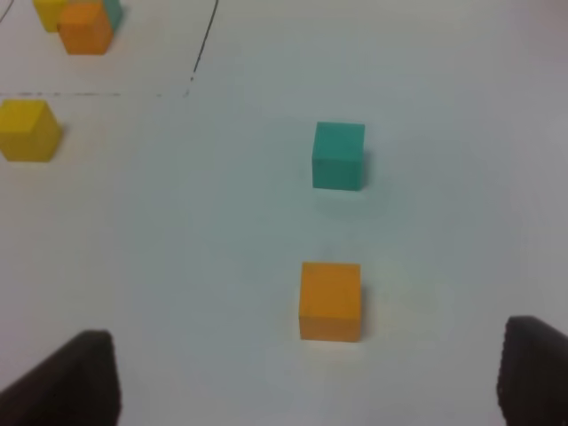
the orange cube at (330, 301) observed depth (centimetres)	35.4
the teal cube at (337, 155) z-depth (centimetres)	43.0
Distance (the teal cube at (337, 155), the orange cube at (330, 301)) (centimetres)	12.9
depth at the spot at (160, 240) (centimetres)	43.3
